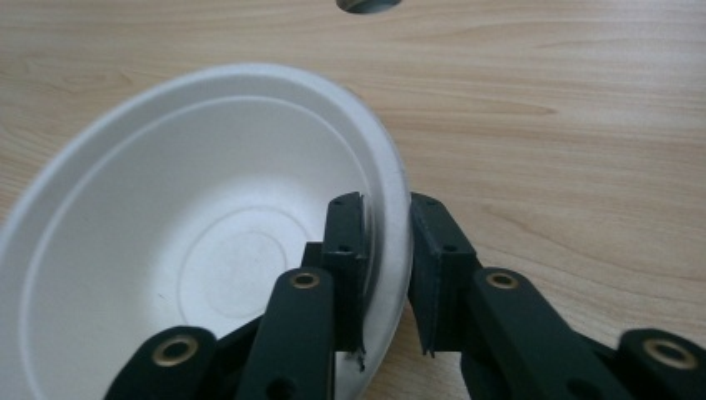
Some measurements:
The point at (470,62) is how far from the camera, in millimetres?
195
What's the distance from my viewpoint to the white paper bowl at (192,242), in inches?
6.3
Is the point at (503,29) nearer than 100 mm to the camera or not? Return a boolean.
false
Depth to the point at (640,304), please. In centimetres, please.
12.0
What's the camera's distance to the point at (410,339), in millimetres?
126
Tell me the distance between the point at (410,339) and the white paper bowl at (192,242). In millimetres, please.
102
